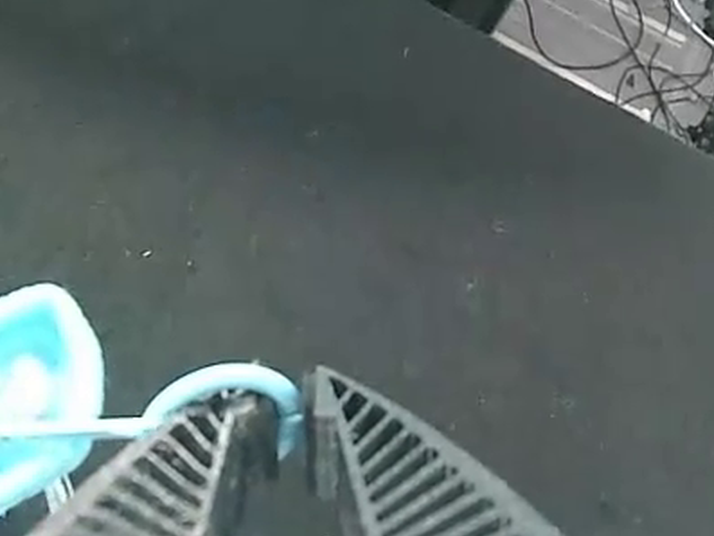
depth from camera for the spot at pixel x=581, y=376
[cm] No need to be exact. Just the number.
35
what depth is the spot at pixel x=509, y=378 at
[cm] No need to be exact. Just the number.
35
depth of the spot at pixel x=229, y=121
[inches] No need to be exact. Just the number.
15
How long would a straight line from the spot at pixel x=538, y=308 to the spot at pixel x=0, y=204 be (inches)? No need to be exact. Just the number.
9
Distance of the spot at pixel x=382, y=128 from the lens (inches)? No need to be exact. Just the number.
15
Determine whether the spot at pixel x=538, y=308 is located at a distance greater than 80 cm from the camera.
no
